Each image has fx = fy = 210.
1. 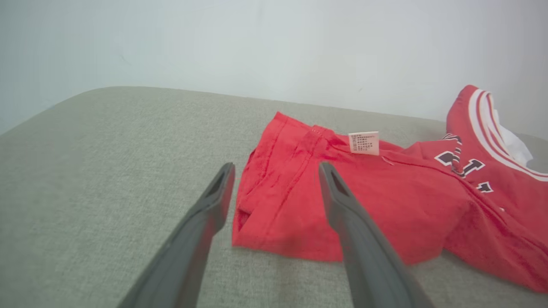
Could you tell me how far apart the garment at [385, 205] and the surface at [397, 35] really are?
49.3 cm
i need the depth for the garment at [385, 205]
16.3 cm
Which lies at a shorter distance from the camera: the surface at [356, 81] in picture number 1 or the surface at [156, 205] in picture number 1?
The surface at [156, 205] in picture number 1
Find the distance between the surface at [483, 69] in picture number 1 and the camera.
50.6 cm
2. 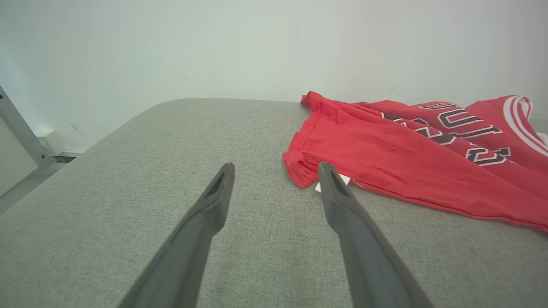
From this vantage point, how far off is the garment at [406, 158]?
25.2 cm
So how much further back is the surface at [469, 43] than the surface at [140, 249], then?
30.3 cm
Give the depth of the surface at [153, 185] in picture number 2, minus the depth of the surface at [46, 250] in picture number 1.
9.9 cm
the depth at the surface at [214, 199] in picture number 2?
8.3 cm
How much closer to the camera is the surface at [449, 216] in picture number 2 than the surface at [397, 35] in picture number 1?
26.9 cm
